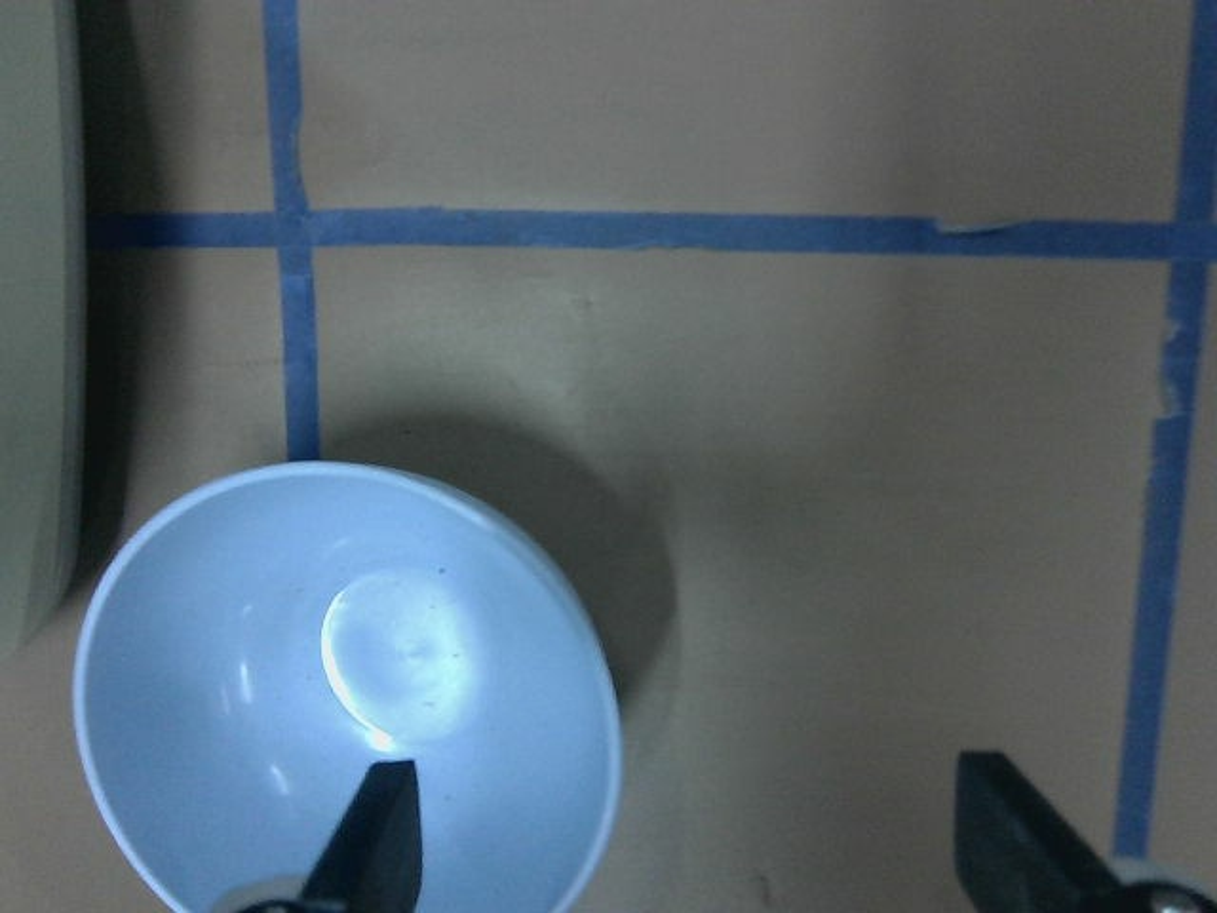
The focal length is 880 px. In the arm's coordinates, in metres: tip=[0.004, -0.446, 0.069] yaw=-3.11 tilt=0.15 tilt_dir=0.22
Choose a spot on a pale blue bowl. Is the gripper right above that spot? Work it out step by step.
Pale blue bowl: at (310, 622)
Where the gripper would land: (704, 627)
Error right in the image ≈ -0.108 m
Error up in the image ≈ 0.003 m
Image right, in the arm's axes = (cos(yaw), sin(yaw)) = (cos(-3.11), sin(-3.11)) = (-1.000, -0.032)
Image up, in the arm's axes = (-sin(yaw), cos(yaw)) = (0.032, -1.000)
Move = error right × image right + error up × image up = -0.108 × (-1.000, -0.032) + 0.003 × (0.032, -1.000) = (0.108, 0.000) m
New position = tip + move = (0.004, -0.446) + (0.108, 0.000) = (0.112, -0.446) m
Distance to move = √(0.108² + 0.000²) = 0.108 m
Lined up (within 0.02 m)? 0.108 ≥ 0.02, so no
